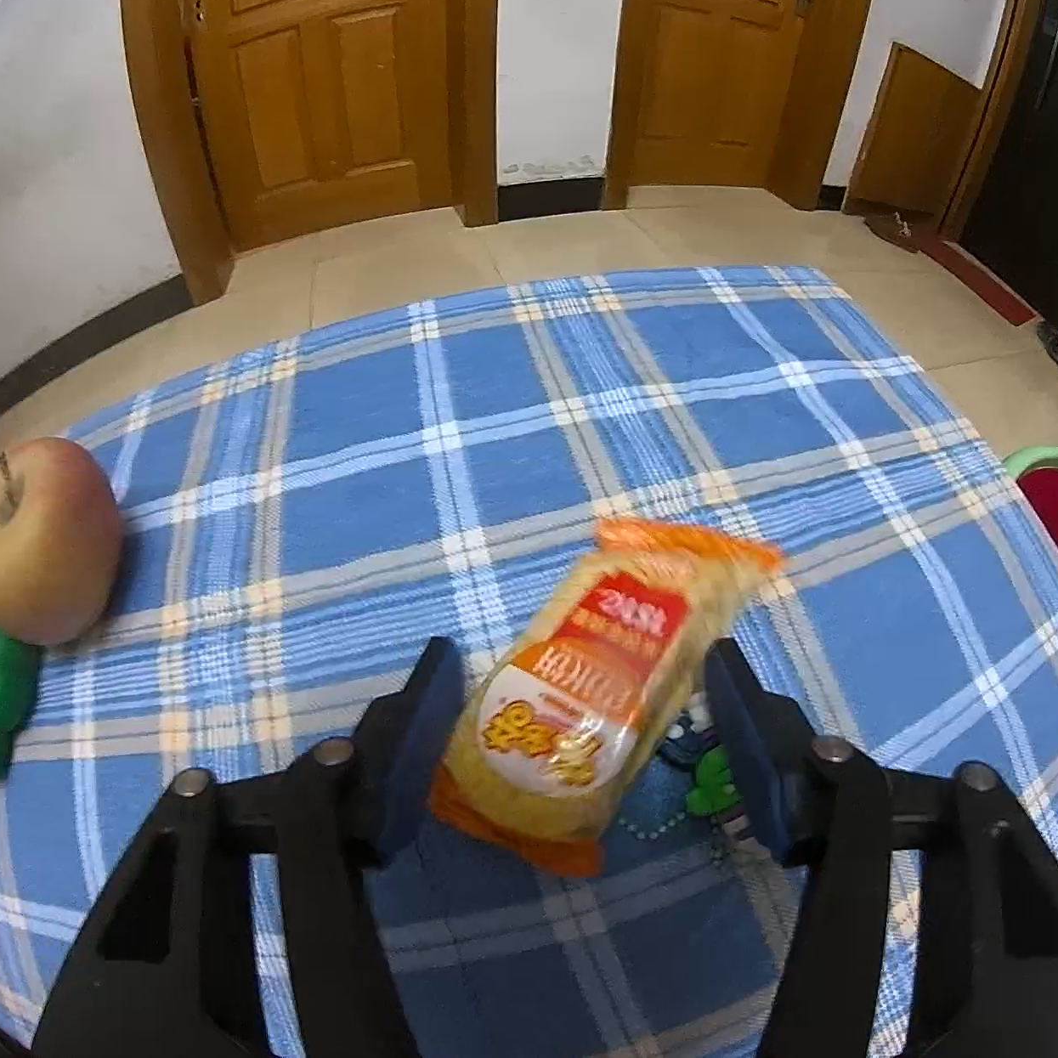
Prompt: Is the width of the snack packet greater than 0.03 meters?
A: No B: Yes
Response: B: Yes

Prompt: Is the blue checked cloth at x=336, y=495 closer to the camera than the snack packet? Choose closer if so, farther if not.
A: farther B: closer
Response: A: farther

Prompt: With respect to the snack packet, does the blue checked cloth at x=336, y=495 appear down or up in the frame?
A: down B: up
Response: B: up

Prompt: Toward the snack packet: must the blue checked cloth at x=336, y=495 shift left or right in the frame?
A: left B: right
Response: B: right

